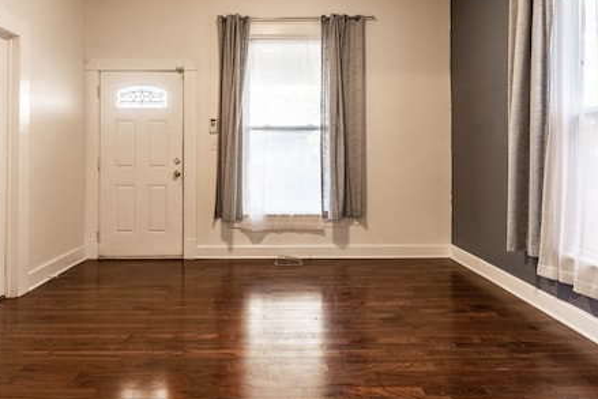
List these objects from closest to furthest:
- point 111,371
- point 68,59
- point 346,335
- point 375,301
point 111,371, point 346,335, point 375,301, point 68,59

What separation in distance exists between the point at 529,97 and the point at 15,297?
13.1 ft

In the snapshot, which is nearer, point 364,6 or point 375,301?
point 375,301

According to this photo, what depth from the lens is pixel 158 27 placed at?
4.14m

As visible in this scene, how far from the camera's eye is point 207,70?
4210 millimetres

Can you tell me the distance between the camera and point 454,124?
172 inches

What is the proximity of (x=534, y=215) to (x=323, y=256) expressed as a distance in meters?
2.09

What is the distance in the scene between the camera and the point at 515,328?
8.77ft

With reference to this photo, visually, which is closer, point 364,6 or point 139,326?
point 139,326

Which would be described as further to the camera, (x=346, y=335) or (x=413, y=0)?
(x=413, y=0)

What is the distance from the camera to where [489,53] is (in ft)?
11.7

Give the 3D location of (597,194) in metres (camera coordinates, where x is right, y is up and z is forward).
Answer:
(1.66, 0.04, 2.44)

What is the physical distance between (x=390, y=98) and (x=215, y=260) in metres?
2.48

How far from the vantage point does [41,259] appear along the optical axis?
3.41 meters

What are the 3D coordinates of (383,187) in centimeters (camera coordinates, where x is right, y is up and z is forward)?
(88, 14, 444)

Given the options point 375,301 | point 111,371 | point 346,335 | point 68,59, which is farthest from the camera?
point 68,59

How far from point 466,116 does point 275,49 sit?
1.99 metres

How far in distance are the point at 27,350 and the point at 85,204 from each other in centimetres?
223

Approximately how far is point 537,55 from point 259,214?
2.70 m

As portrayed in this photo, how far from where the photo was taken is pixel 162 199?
4.28m

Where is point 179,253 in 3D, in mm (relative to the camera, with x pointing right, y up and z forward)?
(-1265, -564, 4334)

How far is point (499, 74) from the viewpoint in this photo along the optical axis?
3.44m

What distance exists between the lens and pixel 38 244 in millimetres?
3364
